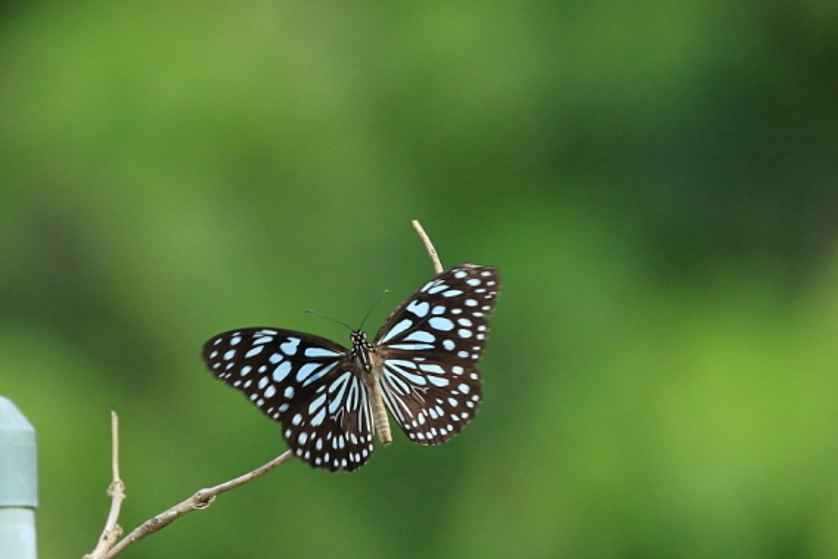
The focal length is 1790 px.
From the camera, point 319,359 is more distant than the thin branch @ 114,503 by 11.0 centimetres.
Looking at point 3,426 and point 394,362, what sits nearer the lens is point 3,426.
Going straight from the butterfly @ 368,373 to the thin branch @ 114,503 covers 12.0 centimetres.
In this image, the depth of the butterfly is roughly 53.4 centimetres.
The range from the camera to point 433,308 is 54.4 centimetres.
